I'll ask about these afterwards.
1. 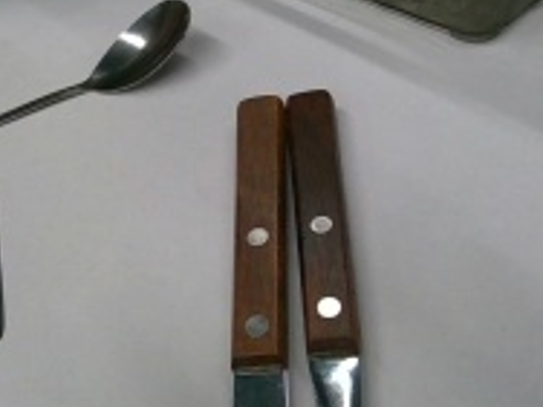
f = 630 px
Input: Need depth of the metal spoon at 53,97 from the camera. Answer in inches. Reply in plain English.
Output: The camera is 9.8in from the metal spoon at 53,97.
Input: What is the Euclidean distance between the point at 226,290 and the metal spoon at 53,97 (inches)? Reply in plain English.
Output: Just about 5.0in.
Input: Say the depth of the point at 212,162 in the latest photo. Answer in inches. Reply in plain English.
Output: 8.3in from the camera.
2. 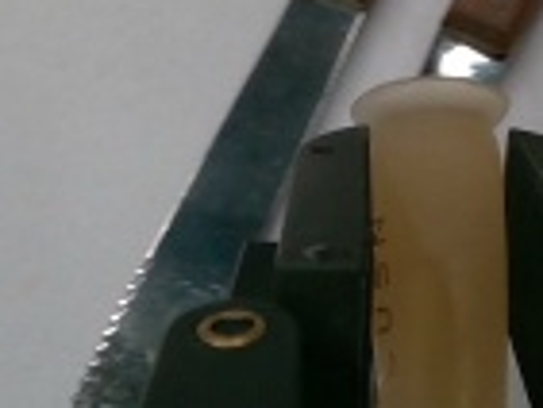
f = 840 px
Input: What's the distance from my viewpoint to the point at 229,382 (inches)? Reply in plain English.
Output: Somewhere near 2.6in.
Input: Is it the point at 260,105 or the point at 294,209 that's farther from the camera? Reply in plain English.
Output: Farther: the point at 260,105
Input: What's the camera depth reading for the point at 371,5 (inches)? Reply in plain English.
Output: Its depth is about 5.7in.
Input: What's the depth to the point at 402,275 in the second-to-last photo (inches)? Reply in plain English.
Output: 6.7in from the camera.
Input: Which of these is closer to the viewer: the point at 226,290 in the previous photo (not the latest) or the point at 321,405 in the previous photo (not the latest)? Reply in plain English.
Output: Pretty sure it's the point at 321,405 in the previous photo (not the latest).
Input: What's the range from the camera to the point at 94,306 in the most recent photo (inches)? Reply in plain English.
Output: The camera is 5.2in from the point at 94,306 in the most recent photo.
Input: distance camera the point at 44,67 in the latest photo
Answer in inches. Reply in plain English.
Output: Close to 5.8in.
